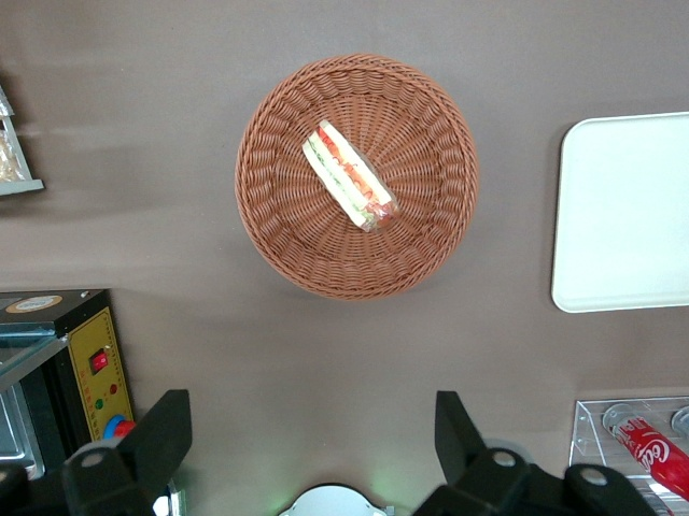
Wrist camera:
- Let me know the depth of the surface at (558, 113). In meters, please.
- Approximately 0.532 m
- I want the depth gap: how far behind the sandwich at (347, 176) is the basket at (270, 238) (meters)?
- Approximately 0.078 m
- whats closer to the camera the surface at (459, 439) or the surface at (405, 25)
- The surface at (459, 439)
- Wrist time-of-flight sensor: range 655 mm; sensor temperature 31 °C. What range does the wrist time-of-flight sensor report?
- 655 mm
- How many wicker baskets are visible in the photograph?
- There is one wicker basket visible.
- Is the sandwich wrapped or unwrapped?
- The sandwich is wrapped in clear plastic.
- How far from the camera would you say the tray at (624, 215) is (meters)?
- Approximately 0.565 m
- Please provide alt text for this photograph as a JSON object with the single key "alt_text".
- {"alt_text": "Overhead view of a grey surface with a wrapped sandwich in a round wicker basket, a pale rectangular tray, a black and yellow appliance, and a red-labelled bottle in a clear container."}
